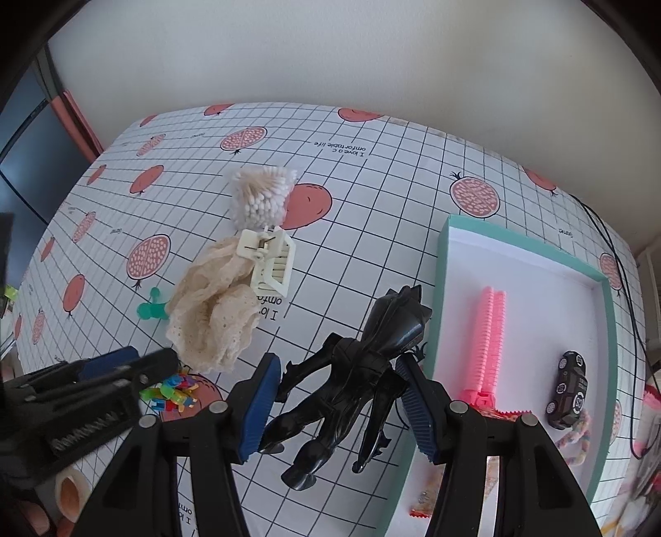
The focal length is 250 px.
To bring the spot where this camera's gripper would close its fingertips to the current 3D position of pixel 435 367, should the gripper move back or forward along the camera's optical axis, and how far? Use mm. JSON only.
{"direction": "forward", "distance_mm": 21}

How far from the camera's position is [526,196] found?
24.7 cm

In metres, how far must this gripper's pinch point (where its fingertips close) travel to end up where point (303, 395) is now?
0.067

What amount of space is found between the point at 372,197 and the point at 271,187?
0.102 meters

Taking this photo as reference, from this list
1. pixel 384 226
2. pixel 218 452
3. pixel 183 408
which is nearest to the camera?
pixel 218 452

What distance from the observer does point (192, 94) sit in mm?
427

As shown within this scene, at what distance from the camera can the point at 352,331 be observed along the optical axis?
194 millimetres

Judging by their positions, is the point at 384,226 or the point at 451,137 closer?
the point at 384,226

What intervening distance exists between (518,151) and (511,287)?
11.34 inches

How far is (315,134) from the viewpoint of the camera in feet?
0.983

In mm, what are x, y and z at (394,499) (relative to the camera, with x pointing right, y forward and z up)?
(40, 125, -139)

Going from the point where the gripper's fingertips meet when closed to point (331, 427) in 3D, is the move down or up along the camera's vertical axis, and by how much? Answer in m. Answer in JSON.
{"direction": "down", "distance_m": 0.021}

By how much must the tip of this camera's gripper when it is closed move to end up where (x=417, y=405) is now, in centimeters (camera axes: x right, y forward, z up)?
(2.9, -4.5, -0.5)

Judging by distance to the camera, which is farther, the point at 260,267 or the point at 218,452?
the point at 260,267

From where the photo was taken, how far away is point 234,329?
156mm

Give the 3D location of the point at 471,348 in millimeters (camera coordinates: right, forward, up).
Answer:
(102, 167, -42)

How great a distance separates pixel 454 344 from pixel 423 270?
0.225ft

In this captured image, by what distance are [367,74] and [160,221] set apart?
1.270ft

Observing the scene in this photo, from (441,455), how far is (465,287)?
0.556 feet

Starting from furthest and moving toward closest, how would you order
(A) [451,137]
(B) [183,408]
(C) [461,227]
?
(A) [451,137] → (C) [461,227] → (B) [183,408]

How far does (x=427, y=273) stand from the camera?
211mm

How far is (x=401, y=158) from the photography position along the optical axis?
272mm

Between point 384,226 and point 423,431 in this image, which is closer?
point 423,431

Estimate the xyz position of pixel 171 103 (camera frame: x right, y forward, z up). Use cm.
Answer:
(-46.5, 45.8, 53.5)

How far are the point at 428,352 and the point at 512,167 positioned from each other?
307mm

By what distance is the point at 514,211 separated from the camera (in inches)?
9.32

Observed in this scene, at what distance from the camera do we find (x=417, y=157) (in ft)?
0.896
